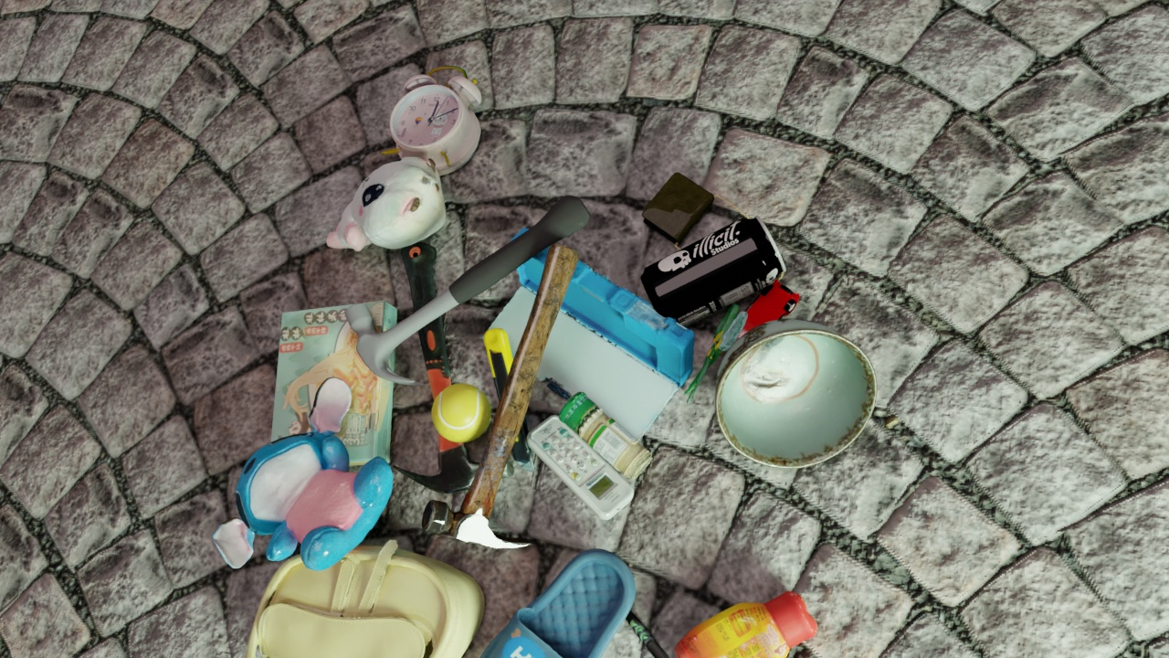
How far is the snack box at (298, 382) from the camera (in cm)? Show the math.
Opposite edges: (364, 303), (364, 463)
True size ≈ 19.3 cm
Apparent size = 463 - 303 = 160 px
Focal length ≈ 840 px
Depth = focal length * true size / apparent size = 840 * 19.3 / 160 = 101.3 cm
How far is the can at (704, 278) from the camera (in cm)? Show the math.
Opposite edges: (651, 305), (775, 243)
True size ≈ 15.4 cm
Apparent size = sqrt((775 - 651)^2 + (305 - 243)^2) = 139 px
Depth = focal length * true size / apparent size = 840 * 15.4 / 139 = 93.1 cm
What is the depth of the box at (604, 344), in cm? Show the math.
Opposite edges: (516, 270), (688, 378)
True size ≈ 23.0 cm
Apparent size = sqrt((688 - 516)^2 + (378 - 270)^2) = 203 px
Depth = focal length * true size / apparent size = 840 * 23.0 / 203 = 95.2 cm
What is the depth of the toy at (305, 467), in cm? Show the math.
Opposite edges: (352, 396), (213, 542)
True size ≈ 21.6 cm
Apparent size = sqrt((352 - 213)^2 + (542 - 396)^2) = 202 px
Depth = focal length * true size / apparent size = 840 * 21.6 / 202 = 89.8 cm
